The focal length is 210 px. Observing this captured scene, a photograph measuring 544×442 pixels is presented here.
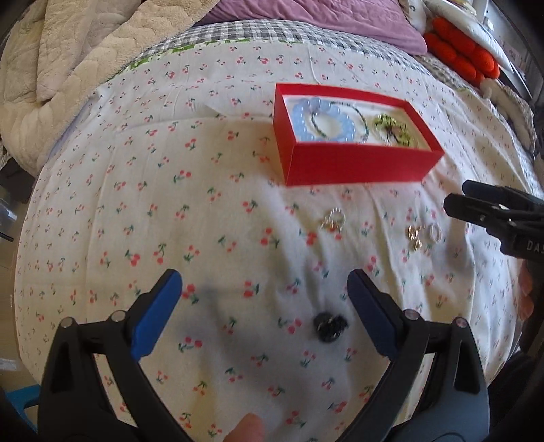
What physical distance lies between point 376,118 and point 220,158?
0.568ft

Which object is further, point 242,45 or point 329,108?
point 242,45

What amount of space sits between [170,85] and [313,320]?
358mm

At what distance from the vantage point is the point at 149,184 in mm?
187

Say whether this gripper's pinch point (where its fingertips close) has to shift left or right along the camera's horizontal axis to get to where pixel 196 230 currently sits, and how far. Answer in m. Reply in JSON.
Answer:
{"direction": "left", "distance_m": 0.055}

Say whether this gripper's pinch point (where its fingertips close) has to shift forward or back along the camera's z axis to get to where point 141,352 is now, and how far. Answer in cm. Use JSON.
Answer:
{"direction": "back", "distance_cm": 7.5}

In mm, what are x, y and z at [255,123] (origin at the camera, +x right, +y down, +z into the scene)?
(-9, -102, 222)

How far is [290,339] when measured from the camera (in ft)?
0.433

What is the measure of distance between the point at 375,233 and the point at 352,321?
8.2 centimetres

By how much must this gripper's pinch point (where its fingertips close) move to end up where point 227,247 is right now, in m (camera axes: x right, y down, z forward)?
(-0.027, -0.009, 0.030)

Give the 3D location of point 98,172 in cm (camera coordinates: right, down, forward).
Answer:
(-21.0, -5.4, 20.2)

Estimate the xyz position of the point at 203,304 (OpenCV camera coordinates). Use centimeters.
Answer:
(-4.4, 6.7, 14.1)

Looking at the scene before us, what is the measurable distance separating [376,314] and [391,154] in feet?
0.474

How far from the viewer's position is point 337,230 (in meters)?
0.174

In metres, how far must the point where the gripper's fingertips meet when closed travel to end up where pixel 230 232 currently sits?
0.048

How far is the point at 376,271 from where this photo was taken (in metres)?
0.158

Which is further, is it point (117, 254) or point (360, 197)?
point (360, 197)

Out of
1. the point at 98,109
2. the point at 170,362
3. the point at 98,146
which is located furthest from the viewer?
the point at 98,109

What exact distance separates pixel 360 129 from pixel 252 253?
159 mm

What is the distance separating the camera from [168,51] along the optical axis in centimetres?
26.8

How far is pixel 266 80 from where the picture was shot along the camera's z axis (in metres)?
0.264

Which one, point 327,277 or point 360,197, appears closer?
point 327,277

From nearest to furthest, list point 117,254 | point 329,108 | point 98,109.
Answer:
1. point 117,254
2. point 329,108
3. point 98,109

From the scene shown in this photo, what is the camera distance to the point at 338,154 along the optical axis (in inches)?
6.15

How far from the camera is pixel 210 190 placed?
18.0 cm

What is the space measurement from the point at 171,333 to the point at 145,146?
0.199 metres

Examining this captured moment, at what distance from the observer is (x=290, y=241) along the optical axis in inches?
6.52
